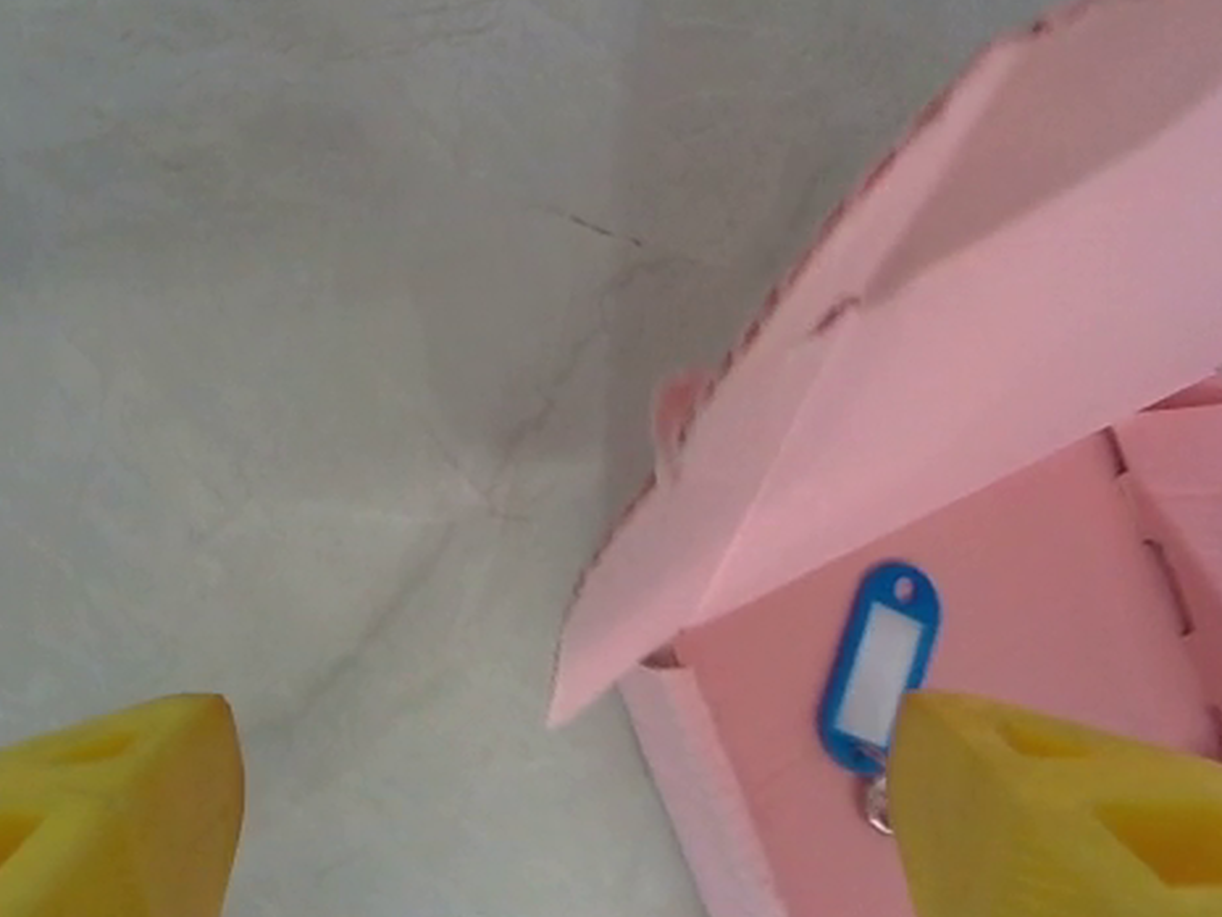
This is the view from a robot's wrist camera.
How long is the small blue plastic key tag from one end to the other? (in mm) Answer in JSON.
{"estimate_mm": 49}
How far away from the viewer does the small blue plastic key tag sit? (in mm) Answer in JSON.
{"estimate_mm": 240}
